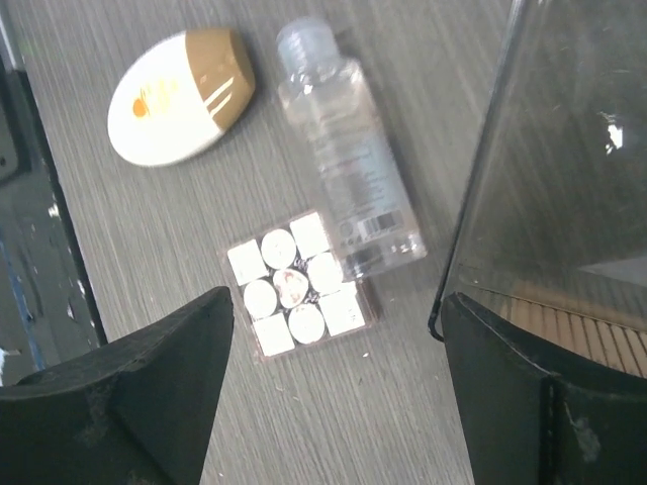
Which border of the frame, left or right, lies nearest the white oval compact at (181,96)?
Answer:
left
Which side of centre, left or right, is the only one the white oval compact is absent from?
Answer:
right
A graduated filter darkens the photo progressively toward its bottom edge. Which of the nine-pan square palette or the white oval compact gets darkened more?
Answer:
the nine-pan square palette
